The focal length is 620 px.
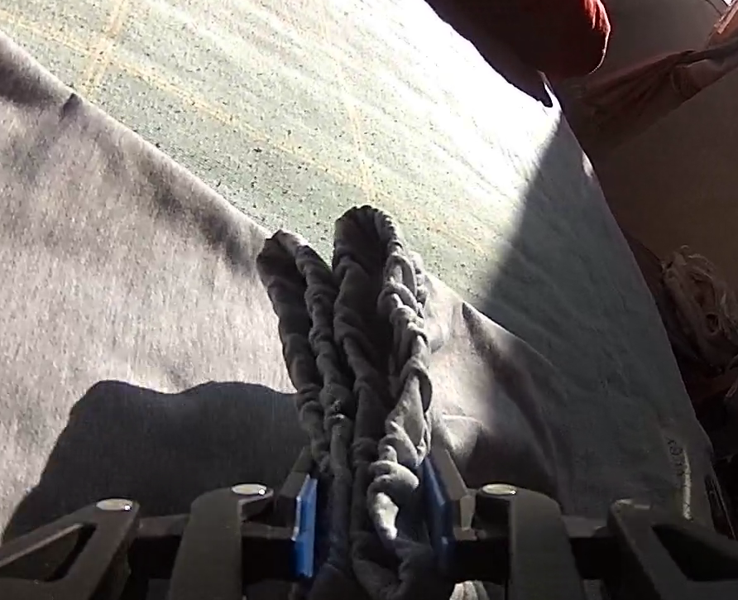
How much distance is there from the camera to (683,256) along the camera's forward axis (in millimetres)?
1386

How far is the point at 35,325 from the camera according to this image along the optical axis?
16.0 centimetres

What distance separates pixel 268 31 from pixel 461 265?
193mm

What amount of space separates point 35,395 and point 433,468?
4.23 inches

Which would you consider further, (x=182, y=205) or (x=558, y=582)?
(x=182, y=205)

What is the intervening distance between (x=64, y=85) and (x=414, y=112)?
300 mm

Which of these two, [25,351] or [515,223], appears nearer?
[25,351]

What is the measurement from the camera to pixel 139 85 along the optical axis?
0.820 ft

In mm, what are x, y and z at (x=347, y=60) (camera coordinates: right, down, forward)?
(-15, -172, 422)

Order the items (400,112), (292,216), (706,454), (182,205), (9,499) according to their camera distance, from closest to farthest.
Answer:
(9,499)
(182,205)
(292,216)
(400,112)
(706,454)

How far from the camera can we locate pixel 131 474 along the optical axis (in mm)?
160

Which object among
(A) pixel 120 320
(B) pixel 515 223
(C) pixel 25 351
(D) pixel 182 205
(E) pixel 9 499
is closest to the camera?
(E) pixel 9 499

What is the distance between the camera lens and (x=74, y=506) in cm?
14.2

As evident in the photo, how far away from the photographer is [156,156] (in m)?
0.218

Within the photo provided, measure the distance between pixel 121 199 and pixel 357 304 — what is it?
107mm

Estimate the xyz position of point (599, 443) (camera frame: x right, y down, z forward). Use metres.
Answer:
(0.161, 0.099, 0.403)

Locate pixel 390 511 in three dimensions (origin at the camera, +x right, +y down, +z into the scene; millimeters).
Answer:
(4, 41, 117)

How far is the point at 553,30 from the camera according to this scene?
2.962 feet

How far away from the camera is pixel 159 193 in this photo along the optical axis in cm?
21.5

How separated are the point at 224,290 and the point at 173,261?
22 millimetres

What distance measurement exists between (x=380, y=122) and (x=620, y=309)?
357 mm

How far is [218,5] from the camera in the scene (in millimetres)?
343

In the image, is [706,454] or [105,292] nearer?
[105,292]
